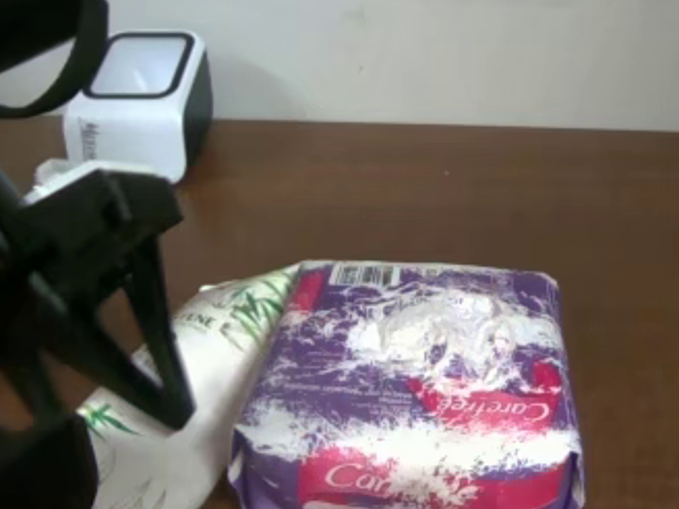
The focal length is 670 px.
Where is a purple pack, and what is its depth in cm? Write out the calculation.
Position in the image: (404, 435)
Edge pixels: (251, 394), (573, 411)
Span in pixels = sqrt((573 - 251)**2 + (411 - 394)**2) = 322 px
Actual span ~ 12.1 cm
Depth = focal length * actual span / span in pixels = 670 * 12.1 / 322 = 25.2 cm
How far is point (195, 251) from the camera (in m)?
0.445
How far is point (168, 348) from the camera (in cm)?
26.5
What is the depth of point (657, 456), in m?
0.304
